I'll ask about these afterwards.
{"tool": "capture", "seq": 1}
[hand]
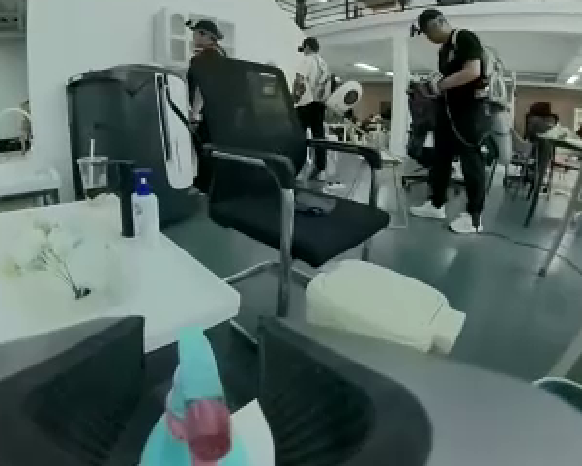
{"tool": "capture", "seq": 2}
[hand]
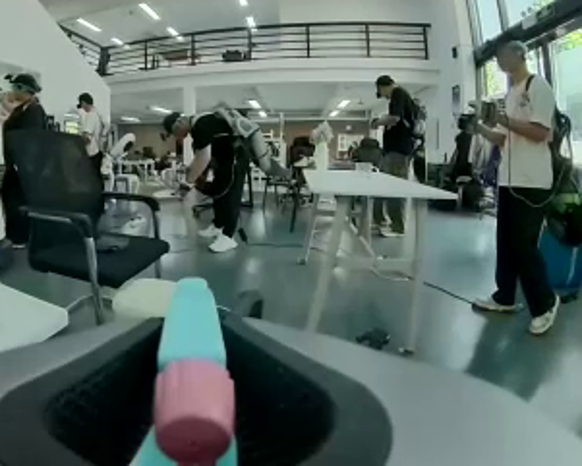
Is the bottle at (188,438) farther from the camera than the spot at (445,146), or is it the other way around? The spot at (445,146)
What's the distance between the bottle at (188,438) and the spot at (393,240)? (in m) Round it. 3.2 m
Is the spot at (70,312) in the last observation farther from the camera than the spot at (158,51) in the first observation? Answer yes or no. No
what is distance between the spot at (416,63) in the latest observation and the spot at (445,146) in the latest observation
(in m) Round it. 1.6 m
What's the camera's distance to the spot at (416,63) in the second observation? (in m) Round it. 4.9 m
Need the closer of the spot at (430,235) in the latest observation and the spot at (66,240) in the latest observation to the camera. The spot at (66,240) in the latest observation
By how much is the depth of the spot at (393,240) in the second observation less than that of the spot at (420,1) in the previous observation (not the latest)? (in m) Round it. 1.3 m
